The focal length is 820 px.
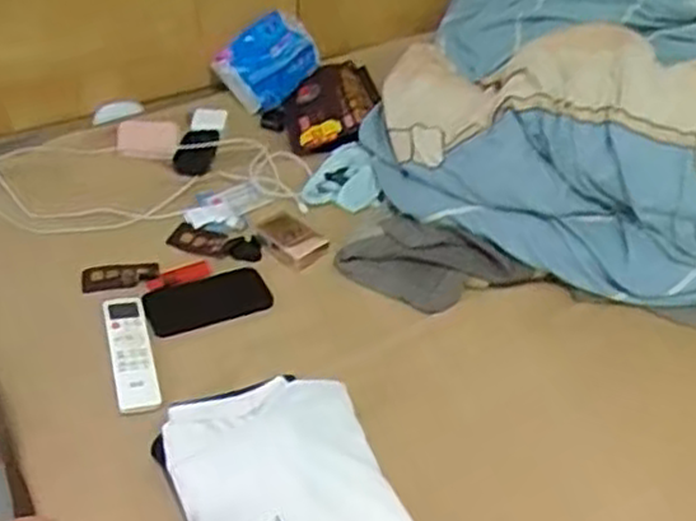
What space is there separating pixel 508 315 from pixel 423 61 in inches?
15.30

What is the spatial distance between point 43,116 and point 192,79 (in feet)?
0.738

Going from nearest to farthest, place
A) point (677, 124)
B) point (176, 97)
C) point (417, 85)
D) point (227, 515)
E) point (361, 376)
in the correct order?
point (227, 515)
point (361, 376)
point (677, 124)
point (417, 85)
point (176, 97)

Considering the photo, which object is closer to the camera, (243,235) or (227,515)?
(227,515)

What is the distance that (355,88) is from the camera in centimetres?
118.9

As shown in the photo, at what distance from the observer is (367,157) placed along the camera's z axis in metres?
1.093

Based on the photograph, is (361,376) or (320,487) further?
(361,376)

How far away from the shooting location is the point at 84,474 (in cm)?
77.1

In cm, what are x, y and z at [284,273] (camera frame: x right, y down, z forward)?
(-7.6, 1.5, 97.4)

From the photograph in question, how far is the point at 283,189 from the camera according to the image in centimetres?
108.7

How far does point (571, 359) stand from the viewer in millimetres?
882

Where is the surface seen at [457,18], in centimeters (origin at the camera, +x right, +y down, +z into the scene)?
(15.8, -35.1, 121.7)

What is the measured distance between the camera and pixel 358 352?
2.898ft

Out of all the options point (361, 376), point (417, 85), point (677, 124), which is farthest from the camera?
point (417, 85)

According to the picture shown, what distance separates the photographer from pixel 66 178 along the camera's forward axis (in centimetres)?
103.7

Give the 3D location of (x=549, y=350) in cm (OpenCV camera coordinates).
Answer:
(21.6, 9.7, 89.0)

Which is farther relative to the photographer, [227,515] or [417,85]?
[417,85]

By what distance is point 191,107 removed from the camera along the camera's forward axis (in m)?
1.206

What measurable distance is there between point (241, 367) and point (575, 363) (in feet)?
1.168

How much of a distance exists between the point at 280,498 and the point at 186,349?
0.232m

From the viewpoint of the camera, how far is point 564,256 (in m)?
0.990

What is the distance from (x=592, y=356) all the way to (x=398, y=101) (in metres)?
0.428

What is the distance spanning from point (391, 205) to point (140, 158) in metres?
0.350
